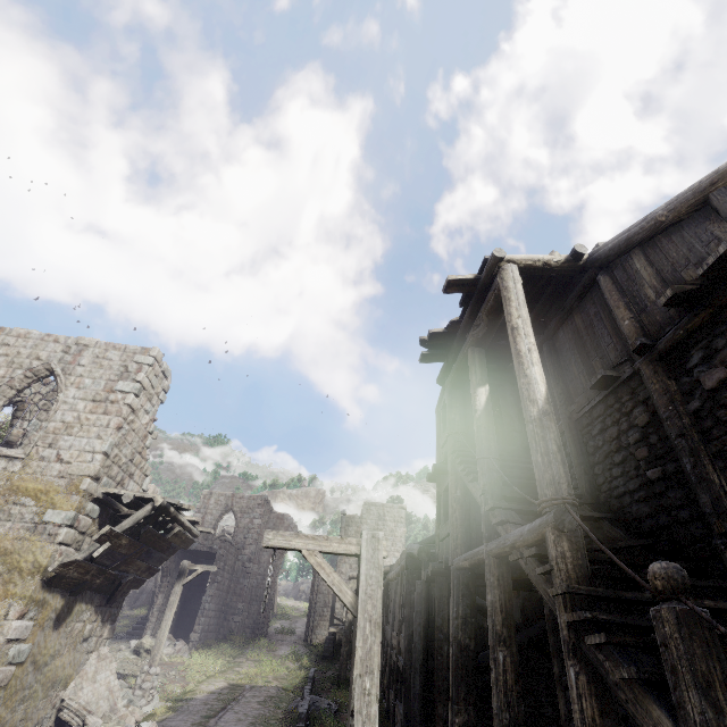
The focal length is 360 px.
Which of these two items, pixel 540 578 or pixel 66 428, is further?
pixel 66 428

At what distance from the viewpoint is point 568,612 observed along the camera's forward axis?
411 cm

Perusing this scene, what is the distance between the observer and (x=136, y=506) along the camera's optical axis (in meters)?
11.5

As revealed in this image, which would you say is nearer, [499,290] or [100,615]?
[499,290]

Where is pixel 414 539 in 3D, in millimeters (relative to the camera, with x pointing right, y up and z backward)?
(11073, -38444, -79625)

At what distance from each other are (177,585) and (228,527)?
53.0 meters

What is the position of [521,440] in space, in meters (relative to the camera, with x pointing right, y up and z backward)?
(4.52, -2.19, -10.38)

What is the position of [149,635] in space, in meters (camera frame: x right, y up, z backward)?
(-13.63, -17.32, -23.14)

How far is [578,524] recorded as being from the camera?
460cm

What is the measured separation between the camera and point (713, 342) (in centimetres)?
518

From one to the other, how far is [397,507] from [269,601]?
519 inches

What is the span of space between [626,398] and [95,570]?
47.1ft

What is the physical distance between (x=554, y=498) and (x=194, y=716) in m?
15.7

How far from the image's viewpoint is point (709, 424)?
5.09m

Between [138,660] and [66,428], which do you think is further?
[138,660]

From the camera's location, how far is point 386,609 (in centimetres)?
1994

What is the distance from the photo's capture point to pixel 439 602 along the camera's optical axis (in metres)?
9.93

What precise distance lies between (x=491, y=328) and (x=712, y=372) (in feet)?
13.7

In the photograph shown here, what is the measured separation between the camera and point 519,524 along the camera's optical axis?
19.6 ft

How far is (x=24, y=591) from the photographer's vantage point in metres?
8.91

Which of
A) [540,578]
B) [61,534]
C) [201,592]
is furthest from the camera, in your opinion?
[201,592]

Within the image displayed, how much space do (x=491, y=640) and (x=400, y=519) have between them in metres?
29.9

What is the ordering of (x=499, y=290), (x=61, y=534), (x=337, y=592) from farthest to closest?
1. (x=61, y=534)
2. (x=499, y=290)
3. (x=337, y=592)
